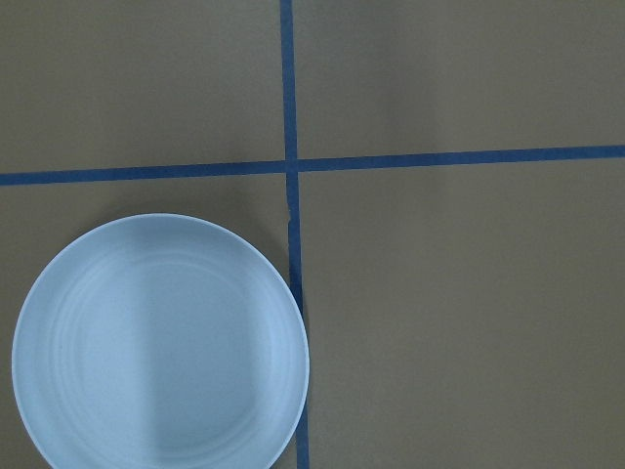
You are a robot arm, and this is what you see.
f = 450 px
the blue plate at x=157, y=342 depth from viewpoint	369 mm
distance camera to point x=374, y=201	371 mm
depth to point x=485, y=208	370 mm
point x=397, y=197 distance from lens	370 mm
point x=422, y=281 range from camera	370 mm
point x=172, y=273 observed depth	368 mm
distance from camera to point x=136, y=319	368 mm
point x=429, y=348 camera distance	369 mm
